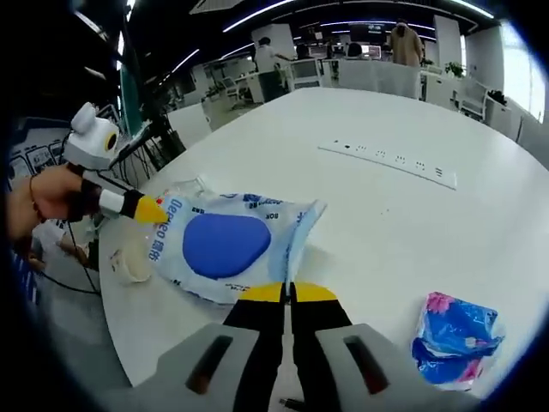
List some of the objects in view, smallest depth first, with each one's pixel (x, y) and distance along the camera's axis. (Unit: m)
1. white power strip: [438, 174]; 0.240 m
2. white office chair: [393, 78]; 0.645 m
3. white office chair: [353, 74]; 0.763 m
4. white office chair: [190, 123]; 1.692 m
5. white office chair: [304, 73]; 2.256 m
6. white office chair: [232, 87]; 3.935 m

